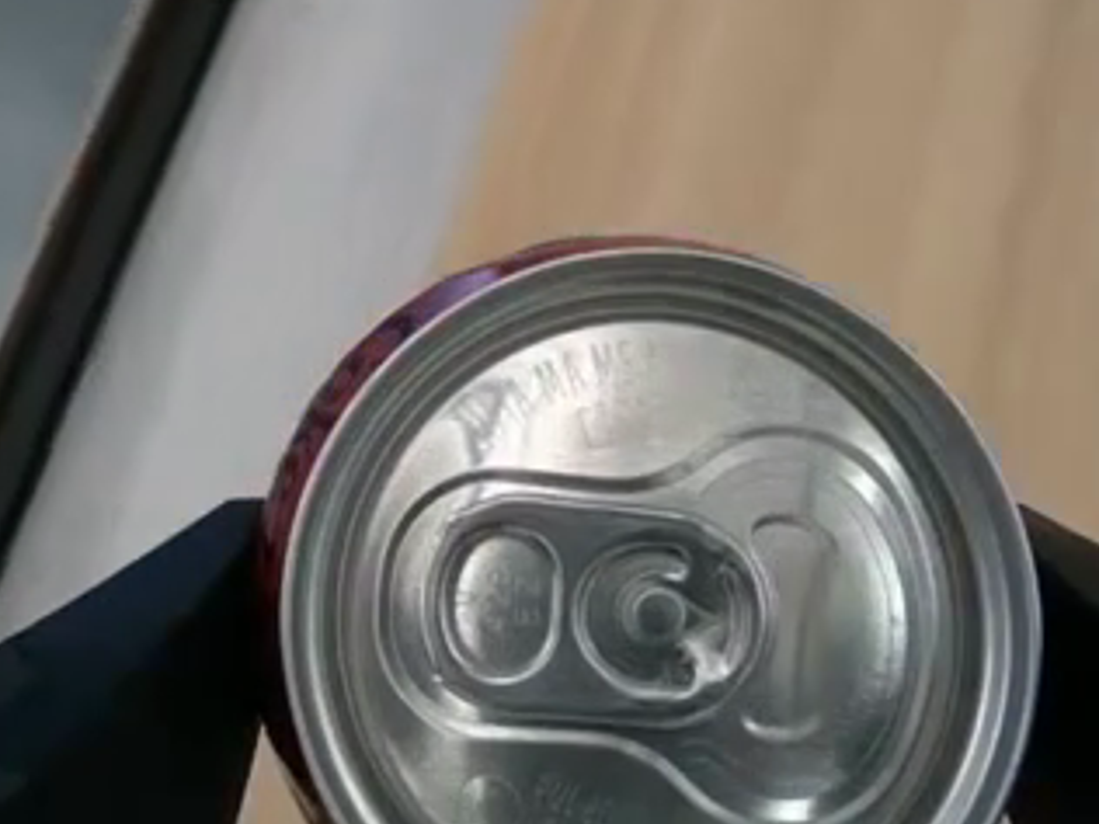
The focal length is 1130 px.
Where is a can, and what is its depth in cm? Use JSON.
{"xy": [648, 558], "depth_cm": 8.2}
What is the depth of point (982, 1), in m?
0.279
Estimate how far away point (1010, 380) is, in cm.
25.0
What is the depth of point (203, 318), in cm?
33.5
